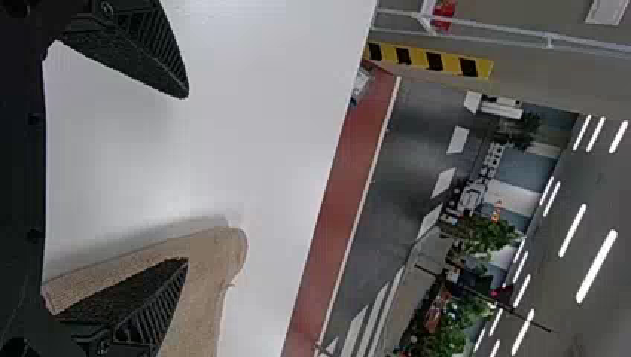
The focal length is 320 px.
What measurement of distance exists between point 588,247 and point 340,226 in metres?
5.134

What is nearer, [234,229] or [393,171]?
[234,229]

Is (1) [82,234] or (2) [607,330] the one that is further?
(2) [607,330]

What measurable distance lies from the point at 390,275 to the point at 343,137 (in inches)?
151.77

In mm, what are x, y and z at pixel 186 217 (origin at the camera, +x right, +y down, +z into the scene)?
(-122, 39, 305)

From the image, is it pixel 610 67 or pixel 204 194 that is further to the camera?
pixel 610 67

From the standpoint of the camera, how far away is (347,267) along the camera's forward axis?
341.2cm

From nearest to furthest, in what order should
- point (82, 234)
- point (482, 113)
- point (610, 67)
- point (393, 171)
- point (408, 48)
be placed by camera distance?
1. point (82, 234)
2. point (610, 67)
3. point (408, 48)
4. point (393, 171)
5. point (482, 113)

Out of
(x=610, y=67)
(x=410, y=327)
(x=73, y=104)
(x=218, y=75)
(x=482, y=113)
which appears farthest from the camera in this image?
(x=410, y=327)

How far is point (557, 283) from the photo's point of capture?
6.142 meters

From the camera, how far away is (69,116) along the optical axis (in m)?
0.201

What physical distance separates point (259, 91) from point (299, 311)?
8.903 feet

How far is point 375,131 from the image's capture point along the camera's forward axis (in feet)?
9.062

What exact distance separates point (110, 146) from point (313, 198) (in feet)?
1.003

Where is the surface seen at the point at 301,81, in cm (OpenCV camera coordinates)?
(-1.7, -11.3, 37.7)

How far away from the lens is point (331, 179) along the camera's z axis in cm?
237.5

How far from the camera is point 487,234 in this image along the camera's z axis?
807.2 cm

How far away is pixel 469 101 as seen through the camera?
622.9cm

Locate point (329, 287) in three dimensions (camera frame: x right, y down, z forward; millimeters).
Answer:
(136, 1081, 3139)

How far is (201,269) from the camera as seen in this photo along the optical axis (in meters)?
0.321

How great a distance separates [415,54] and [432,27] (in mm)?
218

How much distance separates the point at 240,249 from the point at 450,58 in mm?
1786

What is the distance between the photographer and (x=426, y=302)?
10280mm
